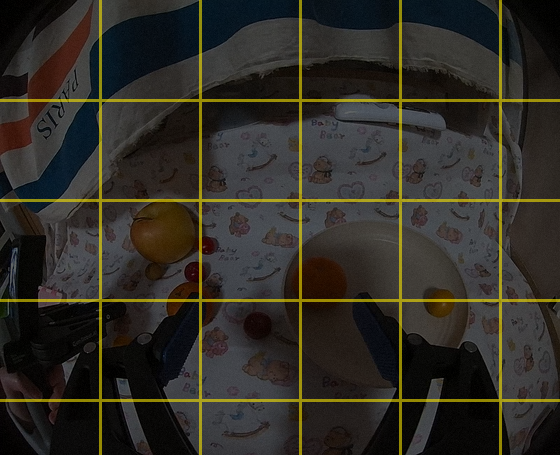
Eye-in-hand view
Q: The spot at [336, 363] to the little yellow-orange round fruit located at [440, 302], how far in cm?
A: Around 11.6 cm
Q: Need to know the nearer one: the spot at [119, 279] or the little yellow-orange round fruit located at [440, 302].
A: The little yellow-orange round fruit located at [440, 302]
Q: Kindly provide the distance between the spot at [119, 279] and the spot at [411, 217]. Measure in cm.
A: Around 45.1 cm
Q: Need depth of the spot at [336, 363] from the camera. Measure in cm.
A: Around 14.7 cm
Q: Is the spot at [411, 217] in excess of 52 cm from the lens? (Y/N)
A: N
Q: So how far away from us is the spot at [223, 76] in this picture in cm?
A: Around 16.2 cm
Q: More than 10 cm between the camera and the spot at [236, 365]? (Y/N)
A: Y
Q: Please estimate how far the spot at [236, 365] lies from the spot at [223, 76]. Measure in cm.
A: Around 27.3 cm
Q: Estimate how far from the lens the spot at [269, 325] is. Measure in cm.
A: Around 18.3 cm
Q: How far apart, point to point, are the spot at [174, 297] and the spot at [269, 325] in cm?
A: Around 9.6 cm
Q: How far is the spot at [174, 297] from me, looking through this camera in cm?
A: Around 18.6 cm
